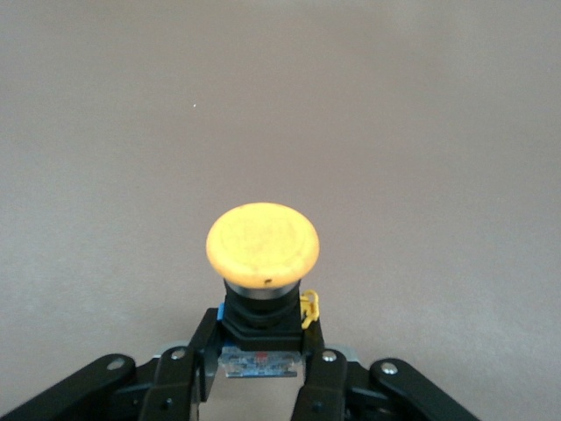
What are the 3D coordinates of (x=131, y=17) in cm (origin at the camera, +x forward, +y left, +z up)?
(40.3, 18.1, 23.6)

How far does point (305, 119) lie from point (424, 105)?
123mm

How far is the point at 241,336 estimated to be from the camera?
5.08 inches

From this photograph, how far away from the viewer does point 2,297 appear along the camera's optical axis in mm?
252

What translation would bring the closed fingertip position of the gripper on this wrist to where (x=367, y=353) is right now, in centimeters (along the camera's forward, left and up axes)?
(7.3, -7.0, -3.5)

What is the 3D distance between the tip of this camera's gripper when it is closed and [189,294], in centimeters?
10.9

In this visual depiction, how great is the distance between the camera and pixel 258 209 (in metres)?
0.117

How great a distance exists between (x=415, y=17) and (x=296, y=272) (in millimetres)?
422

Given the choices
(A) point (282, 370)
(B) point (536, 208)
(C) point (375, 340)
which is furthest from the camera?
(B) point (536, 208)

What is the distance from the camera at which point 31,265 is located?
10.40 inches

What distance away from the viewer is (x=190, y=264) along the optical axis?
0.872ft

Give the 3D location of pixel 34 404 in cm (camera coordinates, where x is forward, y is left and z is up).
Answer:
(9.1, 6.7, -5.1)

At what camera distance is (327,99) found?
1.130 feet

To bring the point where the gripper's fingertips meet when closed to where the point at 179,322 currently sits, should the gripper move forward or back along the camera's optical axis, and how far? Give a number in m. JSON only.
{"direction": "forward", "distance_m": 0.082}

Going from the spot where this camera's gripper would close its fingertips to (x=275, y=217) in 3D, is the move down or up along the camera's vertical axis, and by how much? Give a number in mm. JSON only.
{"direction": "up", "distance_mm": 61}

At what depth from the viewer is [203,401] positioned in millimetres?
130

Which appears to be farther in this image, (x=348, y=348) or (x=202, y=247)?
(x=202, y=247)

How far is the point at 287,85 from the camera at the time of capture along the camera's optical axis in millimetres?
353

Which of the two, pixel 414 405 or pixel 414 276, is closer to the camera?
pixel 414 405

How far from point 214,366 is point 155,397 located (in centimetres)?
5.4

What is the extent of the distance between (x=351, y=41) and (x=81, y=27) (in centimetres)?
31.4

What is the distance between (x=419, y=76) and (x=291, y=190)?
19.8cm

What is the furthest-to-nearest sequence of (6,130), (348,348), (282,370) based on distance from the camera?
(6,130), (348,348), (282,370)

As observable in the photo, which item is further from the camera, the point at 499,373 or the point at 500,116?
the point at 500,116

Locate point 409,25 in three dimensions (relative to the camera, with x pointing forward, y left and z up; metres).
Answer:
(0.398, -0.149, 0.222)

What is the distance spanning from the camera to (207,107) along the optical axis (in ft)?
1.112

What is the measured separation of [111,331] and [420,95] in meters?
0.352
